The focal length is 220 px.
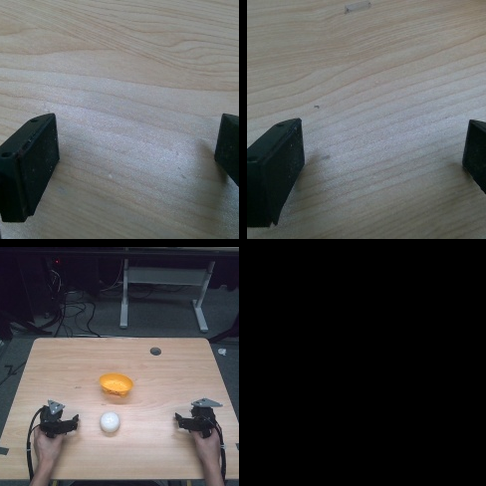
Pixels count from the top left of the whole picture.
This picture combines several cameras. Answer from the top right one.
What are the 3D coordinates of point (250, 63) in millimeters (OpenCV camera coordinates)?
(-75, -36, 137)

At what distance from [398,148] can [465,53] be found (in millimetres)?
82

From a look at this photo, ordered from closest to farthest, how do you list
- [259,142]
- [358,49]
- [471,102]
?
[259,142]
[471,102]
[358,49]

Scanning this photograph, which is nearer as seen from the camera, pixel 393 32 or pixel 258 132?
pixel 258 132

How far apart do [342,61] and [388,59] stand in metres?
0.029

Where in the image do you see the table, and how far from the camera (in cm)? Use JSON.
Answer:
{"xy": [360, 64], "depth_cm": 13.6}

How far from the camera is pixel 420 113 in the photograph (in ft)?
0.389

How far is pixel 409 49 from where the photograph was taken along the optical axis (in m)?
0.143

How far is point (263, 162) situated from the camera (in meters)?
0.061

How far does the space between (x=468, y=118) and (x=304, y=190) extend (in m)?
0.092

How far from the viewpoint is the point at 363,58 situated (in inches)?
5.47

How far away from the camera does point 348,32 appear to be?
0.495ft

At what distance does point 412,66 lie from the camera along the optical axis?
13.5 centimetres

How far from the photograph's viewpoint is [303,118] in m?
0.117

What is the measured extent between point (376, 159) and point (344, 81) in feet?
0.171

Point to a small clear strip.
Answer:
[358,6]

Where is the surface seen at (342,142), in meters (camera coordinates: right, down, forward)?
(-0.012, 0.012, 0.110)

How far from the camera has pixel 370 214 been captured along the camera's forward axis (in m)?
0.094

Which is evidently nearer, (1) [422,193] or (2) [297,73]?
(1) [422,193]
